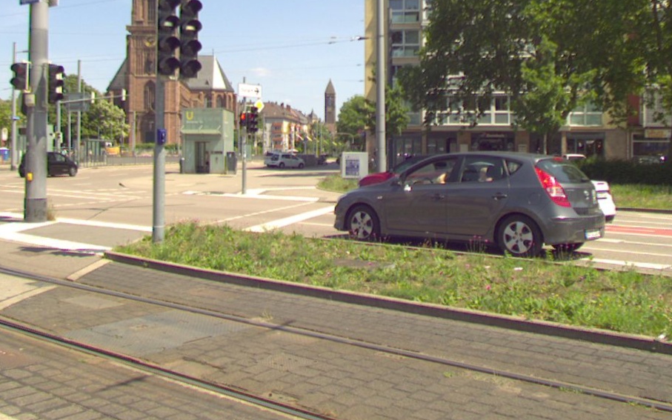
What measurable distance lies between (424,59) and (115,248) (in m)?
43.7

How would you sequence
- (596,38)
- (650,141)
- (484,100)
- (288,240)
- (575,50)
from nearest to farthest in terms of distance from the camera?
(288,240)
(596,38)
(575,50)
(484,100)
(650,141)

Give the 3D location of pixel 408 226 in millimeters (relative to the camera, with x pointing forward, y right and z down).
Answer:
(11288, 1088, 221)

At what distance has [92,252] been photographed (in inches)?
414

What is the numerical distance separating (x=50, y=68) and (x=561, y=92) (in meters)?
18.4

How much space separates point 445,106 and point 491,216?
4826 cm

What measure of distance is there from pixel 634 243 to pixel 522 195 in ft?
12.4

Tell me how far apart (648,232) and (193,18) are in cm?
1033

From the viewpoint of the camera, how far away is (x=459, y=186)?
35.4 feet

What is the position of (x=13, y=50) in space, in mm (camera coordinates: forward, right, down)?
(51461, -23252, -11158)

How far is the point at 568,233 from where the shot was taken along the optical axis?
1000 centimetres

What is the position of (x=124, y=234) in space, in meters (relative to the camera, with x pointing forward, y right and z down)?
(12.92, -3.73, 0.42)

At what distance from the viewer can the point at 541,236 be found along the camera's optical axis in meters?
10.1

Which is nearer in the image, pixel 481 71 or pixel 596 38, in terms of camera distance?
pixel 596 38

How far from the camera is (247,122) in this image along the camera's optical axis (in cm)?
2845

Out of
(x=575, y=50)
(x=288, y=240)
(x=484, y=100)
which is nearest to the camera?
(x=288, y=240)

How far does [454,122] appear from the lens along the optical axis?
57726mm

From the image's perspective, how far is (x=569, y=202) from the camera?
33.1ft

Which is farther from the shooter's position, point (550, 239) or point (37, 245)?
point (37, 245)

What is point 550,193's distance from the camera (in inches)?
385

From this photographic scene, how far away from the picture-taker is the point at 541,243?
10.0 meters

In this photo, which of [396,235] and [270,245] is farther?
[396,235]

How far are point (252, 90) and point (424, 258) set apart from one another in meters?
20.9
